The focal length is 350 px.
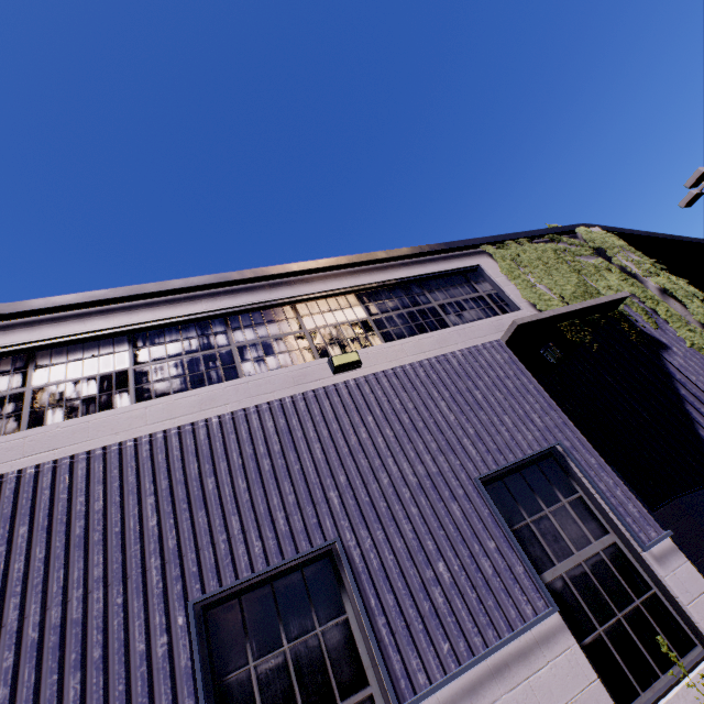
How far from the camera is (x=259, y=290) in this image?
6.34 meters

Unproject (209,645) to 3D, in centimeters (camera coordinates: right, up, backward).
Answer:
(-137, -282, -338)

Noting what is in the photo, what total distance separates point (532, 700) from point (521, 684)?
13 cm

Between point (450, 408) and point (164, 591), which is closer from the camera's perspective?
point (164, 591)

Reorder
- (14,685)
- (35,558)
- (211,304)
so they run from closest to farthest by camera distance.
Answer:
1. (14,685)
2. (35,558)
3. (211,304)

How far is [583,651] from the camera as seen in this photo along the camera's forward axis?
148 inches

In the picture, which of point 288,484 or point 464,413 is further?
point 464,413

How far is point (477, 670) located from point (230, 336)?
522 centimetres

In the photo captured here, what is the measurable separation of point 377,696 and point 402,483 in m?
2.00

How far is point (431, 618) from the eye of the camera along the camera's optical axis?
143 inches

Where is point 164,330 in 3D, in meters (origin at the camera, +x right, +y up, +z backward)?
(-3.02, 0.35, -5.67)

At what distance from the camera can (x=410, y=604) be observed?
12.1 feet

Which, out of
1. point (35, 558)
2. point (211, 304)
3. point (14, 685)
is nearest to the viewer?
point (14, 685)

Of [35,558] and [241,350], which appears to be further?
[241,350]

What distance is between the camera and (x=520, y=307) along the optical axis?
23.3 feet

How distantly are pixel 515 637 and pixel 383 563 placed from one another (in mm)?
1465

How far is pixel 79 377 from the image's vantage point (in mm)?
4949

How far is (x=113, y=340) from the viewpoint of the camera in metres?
5.42

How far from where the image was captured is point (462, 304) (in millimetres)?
7117

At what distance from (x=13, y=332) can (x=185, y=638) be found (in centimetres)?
481

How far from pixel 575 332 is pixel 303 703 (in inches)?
267

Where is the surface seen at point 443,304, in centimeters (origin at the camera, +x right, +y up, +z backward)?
(184, 96, -704)

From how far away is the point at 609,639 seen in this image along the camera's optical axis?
3854 mm
